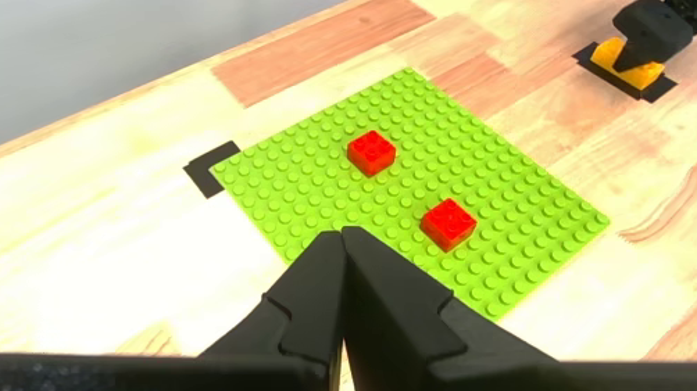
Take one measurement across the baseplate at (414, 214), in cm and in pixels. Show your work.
Physical size ≈ 25.5 cm
Opposite edges: (295, 123), (522, 297)
Size in pixels = √((522 − 295)² + (297 − 123)²) = 286 px
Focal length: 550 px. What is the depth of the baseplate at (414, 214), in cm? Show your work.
Depth = focal length × physical size / size in pixels = 550 × 25.5 / 286 = 49.0 cm
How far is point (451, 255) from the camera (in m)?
0.446
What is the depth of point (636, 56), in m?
0.562
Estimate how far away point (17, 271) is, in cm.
43.1
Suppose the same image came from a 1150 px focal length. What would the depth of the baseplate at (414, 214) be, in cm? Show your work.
Depth = focal length × physical size / size in pixels = 1150 × 25.5 / 286 = 102.5 cm
